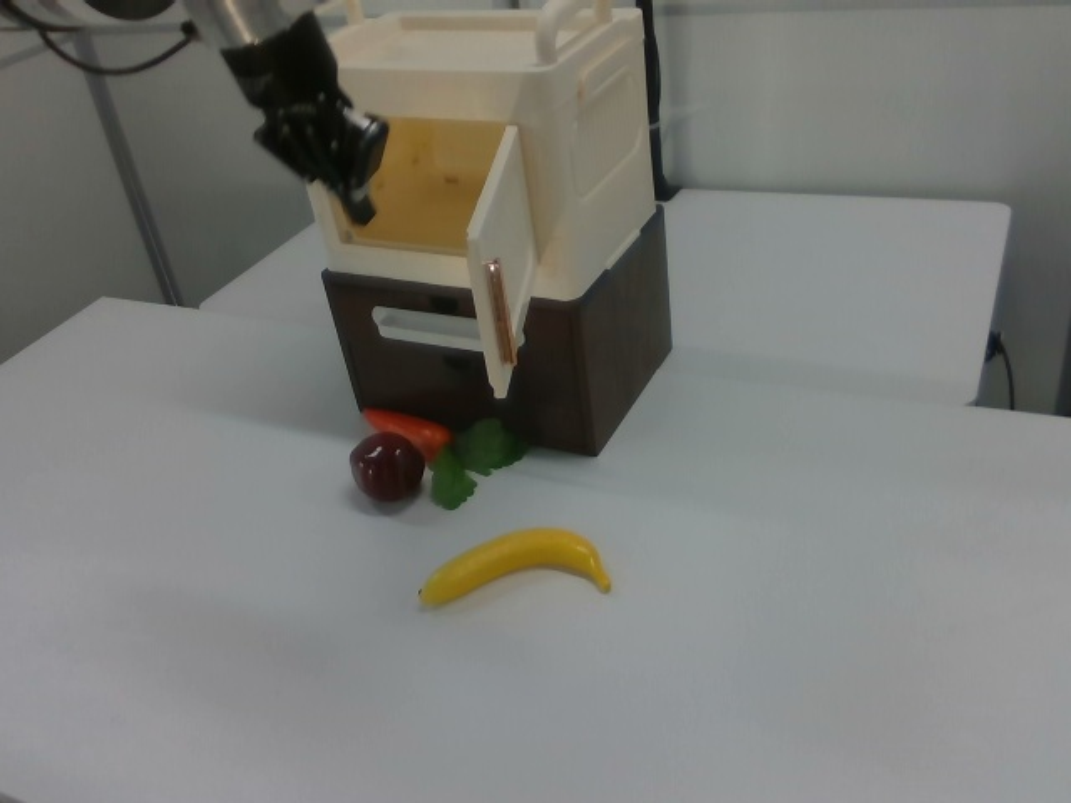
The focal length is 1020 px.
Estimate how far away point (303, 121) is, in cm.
78.5
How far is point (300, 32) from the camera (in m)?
0.724
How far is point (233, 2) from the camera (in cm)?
68.7
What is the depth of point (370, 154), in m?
0.783
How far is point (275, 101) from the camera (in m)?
0.745
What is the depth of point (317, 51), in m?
0.741
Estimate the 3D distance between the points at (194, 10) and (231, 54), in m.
0.044
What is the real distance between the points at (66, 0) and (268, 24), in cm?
13.7
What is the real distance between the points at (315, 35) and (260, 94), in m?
0.059
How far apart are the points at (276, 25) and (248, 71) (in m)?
0.044
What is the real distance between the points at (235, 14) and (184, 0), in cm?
3.9
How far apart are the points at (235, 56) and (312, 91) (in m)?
0.058
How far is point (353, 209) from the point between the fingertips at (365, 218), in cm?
2.2
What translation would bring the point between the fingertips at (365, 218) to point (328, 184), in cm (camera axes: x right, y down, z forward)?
-2.5, -2.1, -3.2
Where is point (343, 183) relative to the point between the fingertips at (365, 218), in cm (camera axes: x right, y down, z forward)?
-1.0, -2.0, -4.3
